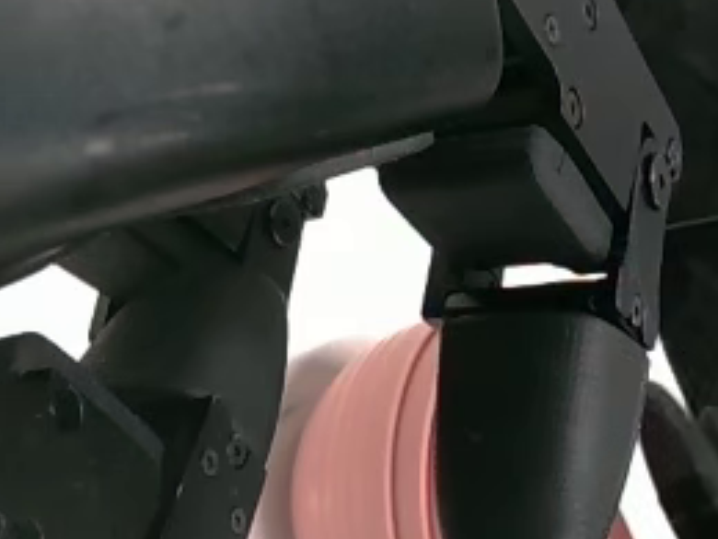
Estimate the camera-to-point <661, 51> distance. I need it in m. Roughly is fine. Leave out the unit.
1.00
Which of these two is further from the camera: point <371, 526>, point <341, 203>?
point <341, 203>
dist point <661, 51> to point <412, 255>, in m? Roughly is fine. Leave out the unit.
0.66
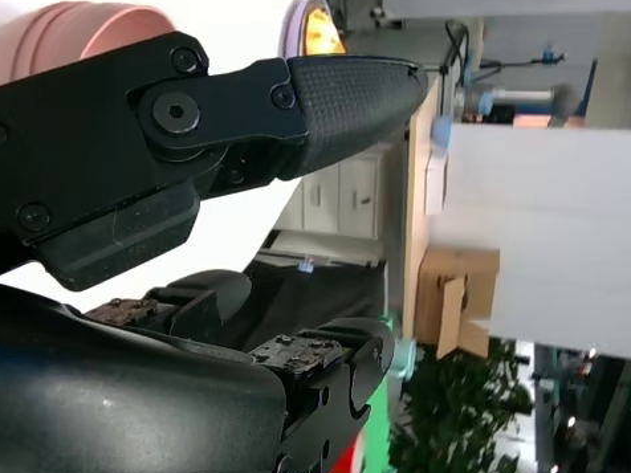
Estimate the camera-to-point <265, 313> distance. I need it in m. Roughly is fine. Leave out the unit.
0.99
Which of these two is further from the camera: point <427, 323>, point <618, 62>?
point <618, 62>
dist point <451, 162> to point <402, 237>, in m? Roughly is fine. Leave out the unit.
0.37
